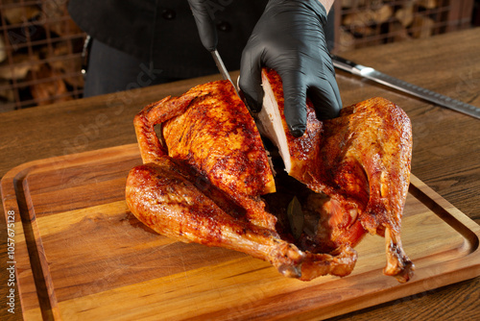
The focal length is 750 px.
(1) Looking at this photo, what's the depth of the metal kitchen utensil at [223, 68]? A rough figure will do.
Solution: About 1.03 m.
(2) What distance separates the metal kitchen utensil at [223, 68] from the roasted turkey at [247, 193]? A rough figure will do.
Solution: About 0.21 m.
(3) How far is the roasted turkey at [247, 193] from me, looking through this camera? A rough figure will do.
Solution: About 0.91 m.
